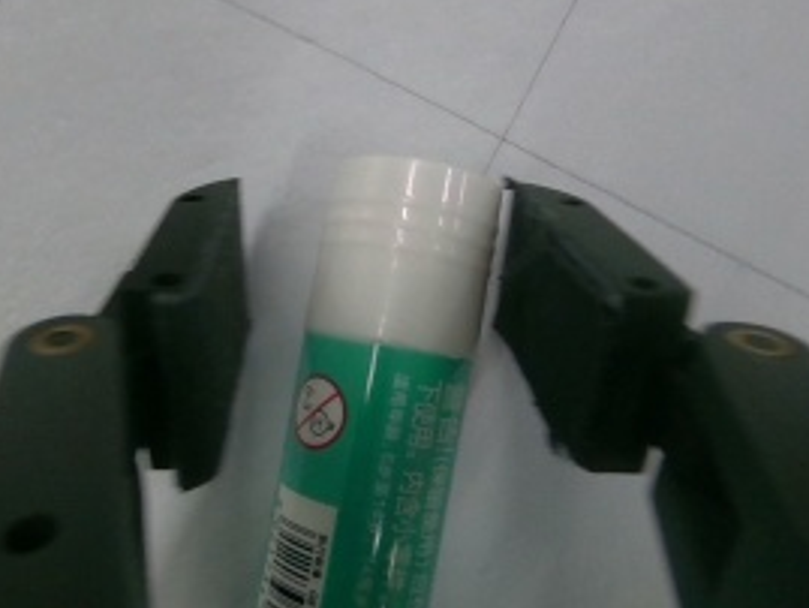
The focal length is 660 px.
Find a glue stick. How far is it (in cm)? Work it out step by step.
Location: (413, 215)
Edge pixels: (292, 400), (458, 430)
Apparent size = √((458 − 292)² + (430 − 400)²) = 169 px
Actual size ≈ 2.3 cm
Distance = focal length × actual size ÷ apparent size = 660 × 2.3 ÷ 169 = 9.0 cm
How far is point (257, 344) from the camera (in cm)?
11.3
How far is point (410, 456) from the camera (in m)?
0.086
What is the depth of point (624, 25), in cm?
11.3
